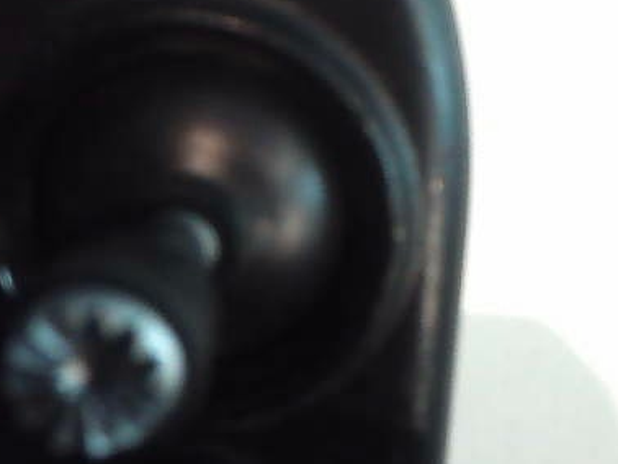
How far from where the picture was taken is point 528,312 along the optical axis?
0.102 meters

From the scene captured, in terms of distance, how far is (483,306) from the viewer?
0.102 meters

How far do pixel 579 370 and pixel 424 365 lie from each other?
56 millimetres

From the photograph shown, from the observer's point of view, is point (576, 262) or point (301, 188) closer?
point (301, 188)

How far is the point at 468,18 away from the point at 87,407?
0.061 metres

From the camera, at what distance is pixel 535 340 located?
4.07 inches

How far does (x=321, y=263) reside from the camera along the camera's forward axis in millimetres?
57

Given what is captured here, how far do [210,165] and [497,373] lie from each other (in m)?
0.066

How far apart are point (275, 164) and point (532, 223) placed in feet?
0.168

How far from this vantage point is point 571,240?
0.315ft

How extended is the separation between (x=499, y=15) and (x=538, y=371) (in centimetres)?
5.0

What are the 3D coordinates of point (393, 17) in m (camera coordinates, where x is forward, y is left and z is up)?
(0.051, -0.006, 0.015)

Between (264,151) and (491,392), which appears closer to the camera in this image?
(264,151)

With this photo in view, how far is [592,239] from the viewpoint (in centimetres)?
9.6

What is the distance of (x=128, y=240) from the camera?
0.052 m

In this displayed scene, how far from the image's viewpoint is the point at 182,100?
0.180 ft

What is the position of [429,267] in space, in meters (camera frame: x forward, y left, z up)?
(0.056, -0.009, -0.003)

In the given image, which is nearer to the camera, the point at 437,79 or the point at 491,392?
the point at 437,79

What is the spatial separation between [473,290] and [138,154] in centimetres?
5.8

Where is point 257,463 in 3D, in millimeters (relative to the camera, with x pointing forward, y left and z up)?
(62, 4, -19)

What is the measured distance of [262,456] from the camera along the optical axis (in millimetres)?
62
